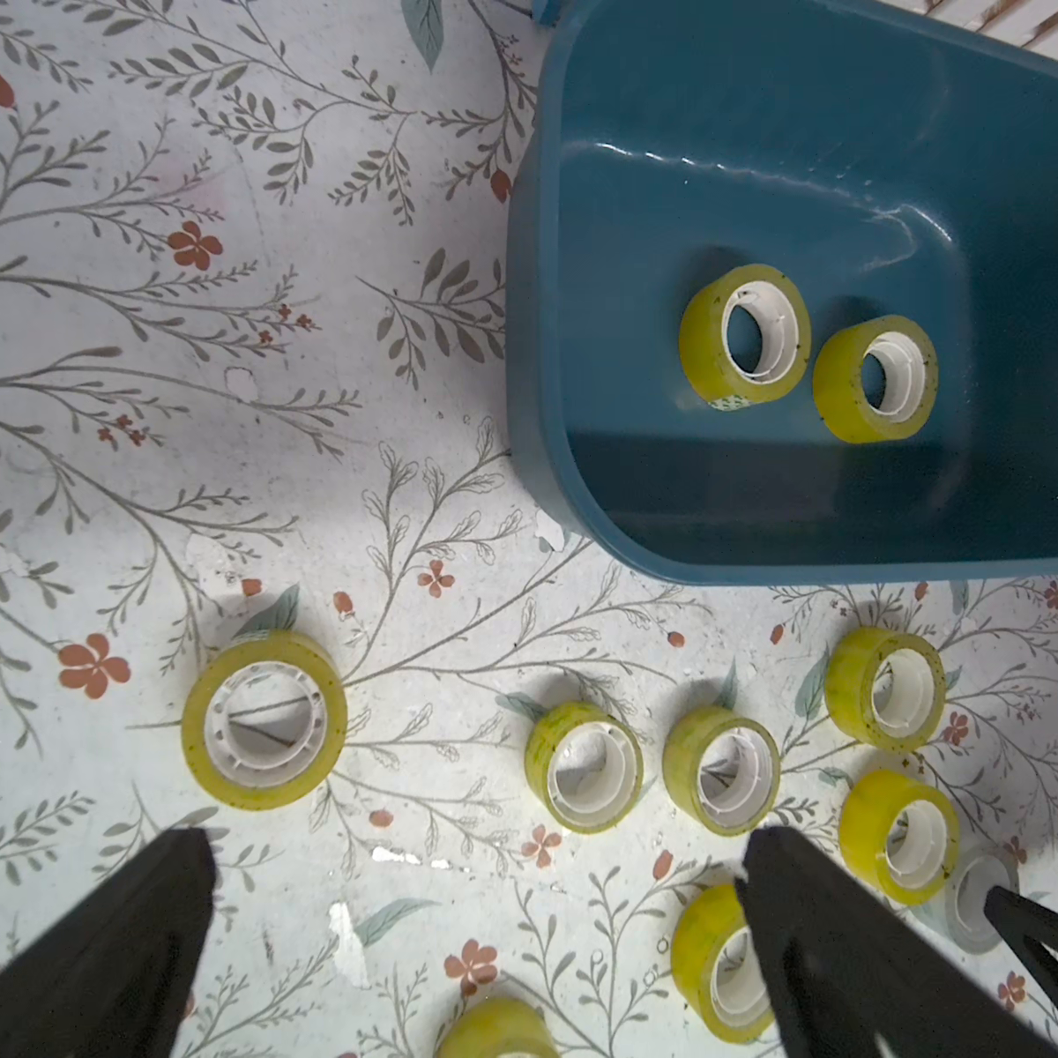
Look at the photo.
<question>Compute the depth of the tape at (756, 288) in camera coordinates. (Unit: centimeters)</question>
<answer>22.8 centimeters</answer>
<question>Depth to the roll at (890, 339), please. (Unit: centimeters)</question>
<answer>25.0 centimeters</answer>
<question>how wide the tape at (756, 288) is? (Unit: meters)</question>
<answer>0.051 meters</answer>
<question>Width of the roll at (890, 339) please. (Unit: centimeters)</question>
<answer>5.4 centimeters</answer>
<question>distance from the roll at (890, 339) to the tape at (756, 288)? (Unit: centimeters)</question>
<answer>7.2 centimeters</answer>
